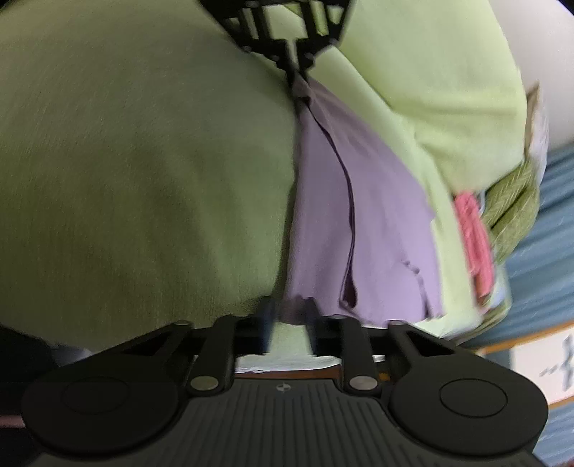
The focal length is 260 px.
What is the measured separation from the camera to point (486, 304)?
75.0cm

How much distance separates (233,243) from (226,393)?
0.118 metres

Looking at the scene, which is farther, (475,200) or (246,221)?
(475,200)

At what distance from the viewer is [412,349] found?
0.067 m

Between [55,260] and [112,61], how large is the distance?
0.479 ft

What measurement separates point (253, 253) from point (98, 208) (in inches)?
3.86

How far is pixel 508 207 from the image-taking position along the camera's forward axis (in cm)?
80.3

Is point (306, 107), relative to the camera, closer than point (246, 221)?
No

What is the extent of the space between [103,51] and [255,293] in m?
0.213

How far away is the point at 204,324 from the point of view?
0.443ft

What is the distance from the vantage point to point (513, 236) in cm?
76.7

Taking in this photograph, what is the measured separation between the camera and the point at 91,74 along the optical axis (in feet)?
0.387

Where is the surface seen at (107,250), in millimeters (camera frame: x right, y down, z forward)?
(-85, 5, 108)

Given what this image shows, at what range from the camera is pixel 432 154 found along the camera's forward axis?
73.6 cm

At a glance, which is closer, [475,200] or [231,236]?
[231,236]

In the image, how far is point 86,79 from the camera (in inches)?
4.53

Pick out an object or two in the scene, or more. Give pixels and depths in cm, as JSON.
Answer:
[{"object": "pink towel", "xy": [474, 234], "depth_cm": 82.0}]

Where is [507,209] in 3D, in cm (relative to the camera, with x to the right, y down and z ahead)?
(90.3, -12.9, 80.8)
